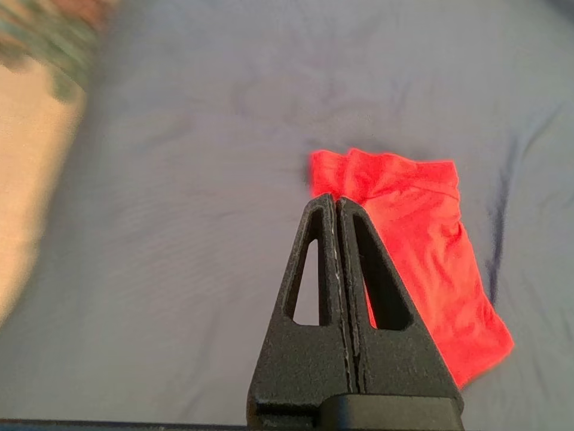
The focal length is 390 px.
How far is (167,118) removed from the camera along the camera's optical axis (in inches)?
17.96

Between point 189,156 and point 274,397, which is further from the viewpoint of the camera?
point 189,156

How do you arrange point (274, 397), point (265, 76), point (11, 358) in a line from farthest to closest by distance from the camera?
point (265, 76) → point (11, 358) → point (274, 397)

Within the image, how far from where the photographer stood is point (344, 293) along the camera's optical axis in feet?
0.29

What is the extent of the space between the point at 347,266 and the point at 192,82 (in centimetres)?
44.4

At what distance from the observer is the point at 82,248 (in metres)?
0.39

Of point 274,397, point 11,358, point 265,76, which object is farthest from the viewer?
point 265,76

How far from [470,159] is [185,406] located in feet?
1.70

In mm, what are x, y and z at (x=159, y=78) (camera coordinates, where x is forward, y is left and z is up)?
(469, 151, 162)

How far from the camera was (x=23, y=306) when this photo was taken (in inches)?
14.41

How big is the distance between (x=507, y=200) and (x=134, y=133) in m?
0.53

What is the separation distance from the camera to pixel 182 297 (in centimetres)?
39.9

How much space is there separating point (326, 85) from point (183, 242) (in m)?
0.30

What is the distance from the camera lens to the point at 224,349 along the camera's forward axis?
39.7 centimetres

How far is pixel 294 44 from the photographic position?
0.56 meters

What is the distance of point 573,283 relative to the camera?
572mm

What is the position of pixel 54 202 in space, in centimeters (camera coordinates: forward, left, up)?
(41.3, 24.3, 1.3)

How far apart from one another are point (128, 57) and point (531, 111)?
0.64 meters

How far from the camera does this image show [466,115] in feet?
2.03

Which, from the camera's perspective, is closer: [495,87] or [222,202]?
[222,202]

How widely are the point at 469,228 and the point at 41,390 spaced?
0.55 meters

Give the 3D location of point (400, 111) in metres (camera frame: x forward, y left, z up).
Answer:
(0.575, -0.168, 0.154)

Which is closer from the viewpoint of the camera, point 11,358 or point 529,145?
point 11,358
